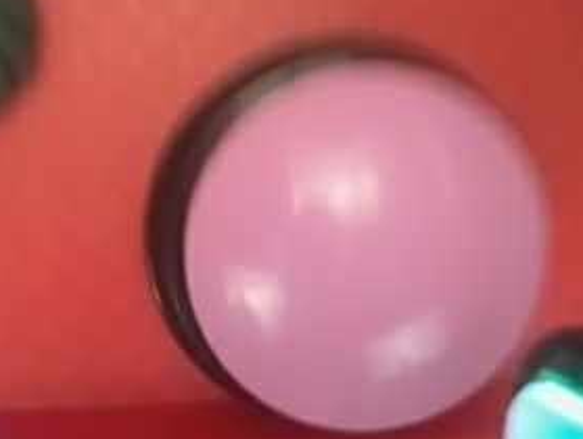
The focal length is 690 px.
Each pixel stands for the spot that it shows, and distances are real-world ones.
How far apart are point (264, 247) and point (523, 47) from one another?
0.278ft

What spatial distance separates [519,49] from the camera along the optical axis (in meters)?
0.167

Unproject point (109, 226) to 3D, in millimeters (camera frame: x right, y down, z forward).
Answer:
(-43, 2, 161)

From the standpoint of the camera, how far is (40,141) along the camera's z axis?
0.156 metres

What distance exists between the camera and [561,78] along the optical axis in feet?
0.554

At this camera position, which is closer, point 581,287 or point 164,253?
point 164,253

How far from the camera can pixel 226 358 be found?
0.441 feet

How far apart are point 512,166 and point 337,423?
6.2 centimetres

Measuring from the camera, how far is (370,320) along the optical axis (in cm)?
13.6

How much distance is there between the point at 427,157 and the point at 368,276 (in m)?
0.026

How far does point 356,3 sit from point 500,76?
0.129 ft

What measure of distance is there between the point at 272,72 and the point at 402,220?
0.040m

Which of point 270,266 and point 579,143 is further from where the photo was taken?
point 579,143

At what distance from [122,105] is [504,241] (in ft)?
0.292

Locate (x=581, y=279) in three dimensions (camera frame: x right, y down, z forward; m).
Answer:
(0.074, 0.015, 0.178)

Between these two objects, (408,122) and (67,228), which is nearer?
(408,122)

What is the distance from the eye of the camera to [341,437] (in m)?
0.163

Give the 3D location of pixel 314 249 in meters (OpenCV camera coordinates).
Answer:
(0.004, 0.006, 0.133)

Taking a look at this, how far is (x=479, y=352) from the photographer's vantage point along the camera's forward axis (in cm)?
14.1

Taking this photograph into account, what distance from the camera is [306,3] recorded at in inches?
6.27

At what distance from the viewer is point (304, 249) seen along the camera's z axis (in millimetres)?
133
